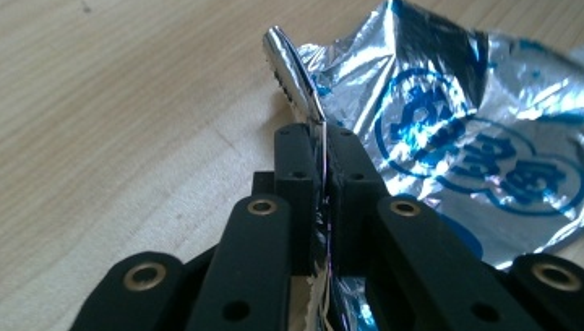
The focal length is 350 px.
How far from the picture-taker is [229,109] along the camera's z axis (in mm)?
129

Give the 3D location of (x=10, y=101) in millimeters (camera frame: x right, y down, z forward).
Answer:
(-97, -22, 120)

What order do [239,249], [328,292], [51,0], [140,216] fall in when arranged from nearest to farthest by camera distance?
[239,249], [328,292], [140,216], [51,0]

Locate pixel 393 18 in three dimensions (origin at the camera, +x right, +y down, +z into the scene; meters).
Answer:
(0.040, -0.057, 0.137)

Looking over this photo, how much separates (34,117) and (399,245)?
12.5 cm

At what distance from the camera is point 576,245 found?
121mm

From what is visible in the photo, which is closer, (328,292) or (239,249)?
(239,249)

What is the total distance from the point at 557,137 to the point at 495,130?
0.024 metres

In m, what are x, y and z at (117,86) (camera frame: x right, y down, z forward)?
(-0.063, -0.029, 0.127)

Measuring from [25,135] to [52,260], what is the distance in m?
0.044

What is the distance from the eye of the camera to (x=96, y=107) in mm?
123

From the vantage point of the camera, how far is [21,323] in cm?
10.0

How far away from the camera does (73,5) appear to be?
0.136 m

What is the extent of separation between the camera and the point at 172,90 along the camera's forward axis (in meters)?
0.129

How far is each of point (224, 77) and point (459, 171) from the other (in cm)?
9.1

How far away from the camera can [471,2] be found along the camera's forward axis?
0.163 m

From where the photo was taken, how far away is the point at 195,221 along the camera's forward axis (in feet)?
0.376

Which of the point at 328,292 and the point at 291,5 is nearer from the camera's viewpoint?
the point at 328,292

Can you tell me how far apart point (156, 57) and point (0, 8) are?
6.2 centimetres

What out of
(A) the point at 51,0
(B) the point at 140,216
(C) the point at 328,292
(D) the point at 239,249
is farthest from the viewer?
(A) the point at 51,0

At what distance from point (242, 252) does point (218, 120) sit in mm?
73

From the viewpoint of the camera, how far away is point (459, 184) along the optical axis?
0.117m
